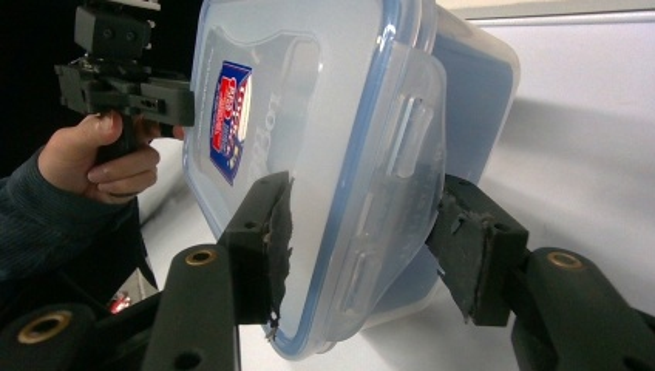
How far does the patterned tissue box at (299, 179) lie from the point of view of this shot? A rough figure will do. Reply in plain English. I can't tell, because I don't see any patterned tissue box.
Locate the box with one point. (325, 116)
